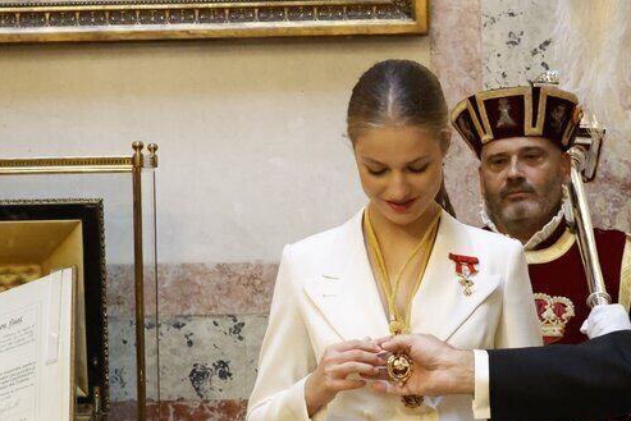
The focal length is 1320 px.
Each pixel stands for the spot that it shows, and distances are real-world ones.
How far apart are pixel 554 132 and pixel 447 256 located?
1.26 metres

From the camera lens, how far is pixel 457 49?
4.45m

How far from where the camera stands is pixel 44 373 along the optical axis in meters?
3.71

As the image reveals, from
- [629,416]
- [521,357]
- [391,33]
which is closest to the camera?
[521,357]

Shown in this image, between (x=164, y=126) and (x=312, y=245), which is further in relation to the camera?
(x=164, y=126)

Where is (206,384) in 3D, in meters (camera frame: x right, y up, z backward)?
(-0.36, -0.58, -4.44)

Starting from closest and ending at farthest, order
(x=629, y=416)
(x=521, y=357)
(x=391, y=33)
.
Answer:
(x=521, y=357) < (x=629, y=416) < (x=391, y=33)

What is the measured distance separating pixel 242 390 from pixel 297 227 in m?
0.58

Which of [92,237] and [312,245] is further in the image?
[92,237]

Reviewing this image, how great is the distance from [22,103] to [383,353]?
241cm

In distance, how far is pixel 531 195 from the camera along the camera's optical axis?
3820 millimetres

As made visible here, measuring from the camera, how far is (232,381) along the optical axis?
14.6ft

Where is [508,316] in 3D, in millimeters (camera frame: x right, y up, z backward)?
(400, -220, -2708)

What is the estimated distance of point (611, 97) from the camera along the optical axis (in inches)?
161

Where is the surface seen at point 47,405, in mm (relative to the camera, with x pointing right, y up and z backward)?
(-735, -537, -3678)

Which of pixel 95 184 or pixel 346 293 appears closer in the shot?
pixel 346 293

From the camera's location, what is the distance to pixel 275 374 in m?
2.71

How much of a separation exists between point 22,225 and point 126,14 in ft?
3.18

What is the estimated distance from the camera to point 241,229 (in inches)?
176

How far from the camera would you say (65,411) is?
3.68 meters

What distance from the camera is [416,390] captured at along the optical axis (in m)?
2.51

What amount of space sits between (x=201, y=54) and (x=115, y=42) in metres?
0.28

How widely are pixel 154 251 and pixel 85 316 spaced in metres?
0.42
